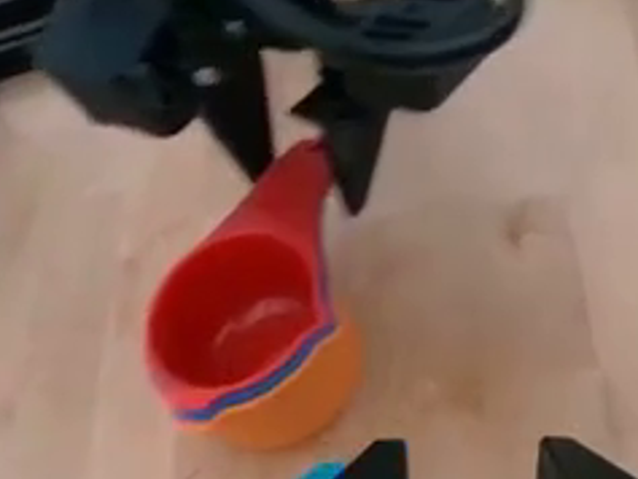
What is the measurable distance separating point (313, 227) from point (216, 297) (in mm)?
57

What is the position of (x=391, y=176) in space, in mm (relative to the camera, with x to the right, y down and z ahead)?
(37, -31, 436)

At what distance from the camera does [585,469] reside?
0.09m

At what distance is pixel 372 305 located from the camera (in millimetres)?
395

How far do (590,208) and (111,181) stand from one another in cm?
27.1

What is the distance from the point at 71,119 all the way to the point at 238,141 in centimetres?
21.5

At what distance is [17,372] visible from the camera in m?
0.45

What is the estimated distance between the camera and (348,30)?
28.2 cm

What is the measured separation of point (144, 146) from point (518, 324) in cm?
25.8

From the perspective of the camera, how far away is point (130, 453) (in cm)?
39.7

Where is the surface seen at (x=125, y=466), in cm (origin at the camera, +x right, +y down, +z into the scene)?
(-8.7, 10.3, 39.4)

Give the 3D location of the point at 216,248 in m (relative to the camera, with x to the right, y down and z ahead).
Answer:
(-0.041, 0.005, 0.363)

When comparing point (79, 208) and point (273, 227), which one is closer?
point (273, 227)

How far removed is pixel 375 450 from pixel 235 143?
0.30 metres

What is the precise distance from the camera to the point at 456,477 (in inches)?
13.03

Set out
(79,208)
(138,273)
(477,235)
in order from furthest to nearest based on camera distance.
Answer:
(79,208) > (138,273) > (477,235)

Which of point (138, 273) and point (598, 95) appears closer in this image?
point (598, 95)

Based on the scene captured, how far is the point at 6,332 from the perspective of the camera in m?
0.47

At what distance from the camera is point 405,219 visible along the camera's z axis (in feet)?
1.37

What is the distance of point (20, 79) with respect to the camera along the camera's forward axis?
0.61m

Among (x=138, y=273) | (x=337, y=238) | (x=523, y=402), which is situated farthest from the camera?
(x=138, y=273)

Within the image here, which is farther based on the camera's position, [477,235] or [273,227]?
[477,235]

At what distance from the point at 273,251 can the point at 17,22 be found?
1.160ft
